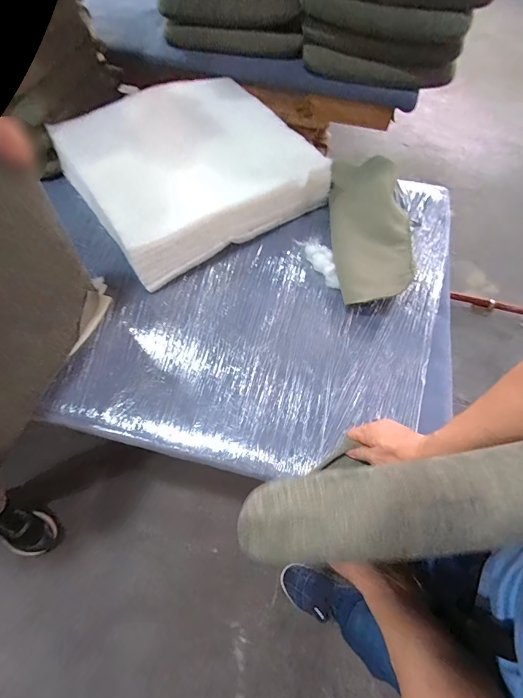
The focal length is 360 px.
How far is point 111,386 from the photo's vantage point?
70.5 centimetres

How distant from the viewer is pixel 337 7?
3.036 ft

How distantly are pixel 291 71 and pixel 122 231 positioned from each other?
0.77 metres

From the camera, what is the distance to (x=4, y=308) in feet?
1.84

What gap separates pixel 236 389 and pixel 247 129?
69.6cm

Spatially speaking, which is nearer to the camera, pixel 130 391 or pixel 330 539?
pixel 330 539

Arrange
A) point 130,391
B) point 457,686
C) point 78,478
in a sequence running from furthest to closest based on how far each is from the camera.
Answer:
point 78,478 > point 130,391 > point 457,686

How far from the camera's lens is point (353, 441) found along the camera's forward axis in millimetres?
572

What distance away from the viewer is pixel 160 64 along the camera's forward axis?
114.7 cm

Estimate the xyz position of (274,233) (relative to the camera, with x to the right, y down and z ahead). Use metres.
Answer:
(0.033, -0.288, 0.888)

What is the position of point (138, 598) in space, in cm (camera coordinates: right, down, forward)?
(-36.1, 73.2, 104.6)

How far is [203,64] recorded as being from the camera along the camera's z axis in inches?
44.08

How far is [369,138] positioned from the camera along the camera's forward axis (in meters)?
2.08

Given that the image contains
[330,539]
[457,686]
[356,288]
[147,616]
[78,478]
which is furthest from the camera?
[78,478]

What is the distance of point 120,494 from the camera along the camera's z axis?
3.809ft

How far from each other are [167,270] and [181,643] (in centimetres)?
103.1

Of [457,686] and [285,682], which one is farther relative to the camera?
[285,682]

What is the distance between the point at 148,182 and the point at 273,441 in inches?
26.48

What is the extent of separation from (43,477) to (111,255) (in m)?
0.77

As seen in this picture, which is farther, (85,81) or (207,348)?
(85,81)

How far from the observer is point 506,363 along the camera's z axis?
154.7cm

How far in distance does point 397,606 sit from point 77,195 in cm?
109.2

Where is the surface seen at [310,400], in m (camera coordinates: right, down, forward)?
(0.098, 0.102, 0.707)
